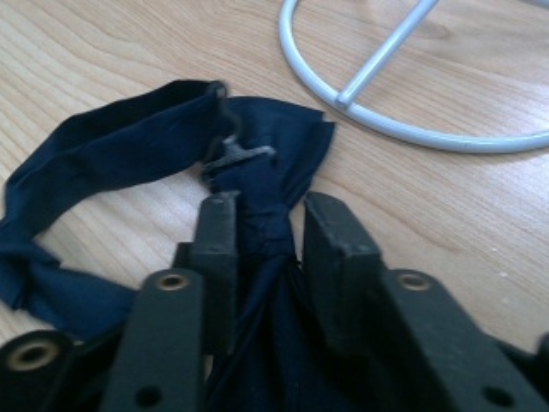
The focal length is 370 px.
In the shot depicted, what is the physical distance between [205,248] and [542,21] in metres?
0.186

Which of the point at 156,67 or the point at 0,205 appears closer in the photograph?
the point at 0,205

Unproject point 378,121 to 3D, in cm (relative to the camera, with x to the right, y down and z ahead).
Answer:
(3.6, -3.0, 13.5)

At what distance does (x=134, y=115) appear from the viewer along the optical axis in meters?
0.115

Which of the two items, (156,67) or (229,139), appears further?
(156,67)

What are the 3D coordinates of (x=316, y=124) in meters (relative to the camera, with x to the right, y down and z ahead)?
(0.014, -0.027, 0.125)

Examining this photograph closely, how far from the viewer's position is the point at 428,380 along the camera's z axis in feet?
0.170

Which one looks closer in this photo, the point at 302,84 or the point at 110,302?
the point at 110,302

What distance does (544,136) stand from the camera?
0.134 metres

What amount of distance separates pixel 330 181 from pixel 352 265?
1.90 inches

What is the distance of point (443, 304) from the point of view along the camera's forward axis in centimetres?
6.5

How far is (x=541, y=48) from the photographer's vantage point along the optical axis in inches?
6.41

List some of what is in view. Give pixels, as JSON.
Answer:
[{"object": "dark bow tie", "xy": [134, 155]}]

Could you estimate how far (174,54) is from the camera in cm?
15.9

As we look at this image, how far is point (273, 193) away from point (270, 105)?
38 mm

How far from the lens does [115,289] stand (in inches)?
3.37

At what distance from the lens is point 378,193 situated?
0.125 metres
